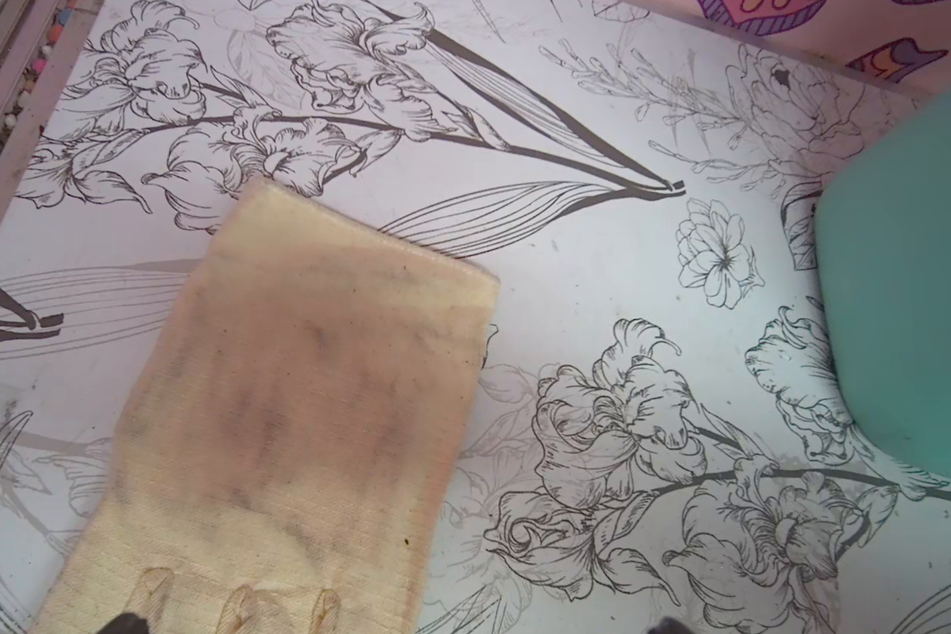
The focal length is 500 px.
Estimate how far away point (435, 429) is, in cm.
22.4
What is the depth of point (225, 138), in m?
0.255
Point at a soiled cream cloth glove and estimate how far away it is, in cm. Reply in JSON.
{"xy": [297, 403], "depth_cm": 21.4}
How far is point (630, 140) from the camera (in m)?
0.304
